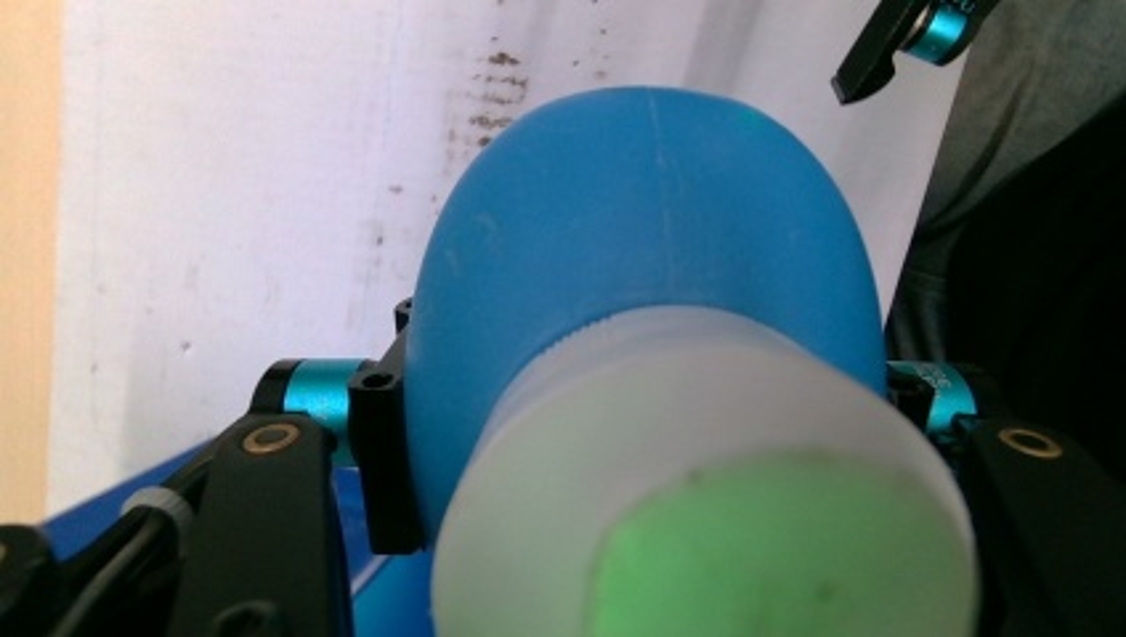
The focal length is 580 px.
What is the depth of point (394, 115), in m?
0.329
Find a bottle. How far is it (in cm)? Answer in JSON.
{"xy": [638, 226], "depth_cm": 8.9}
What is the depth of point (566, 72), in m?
0.316
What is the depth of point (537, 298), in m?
0.088
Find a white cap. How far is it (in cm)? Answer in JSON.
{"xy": [705, 489], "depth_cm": 5.6}
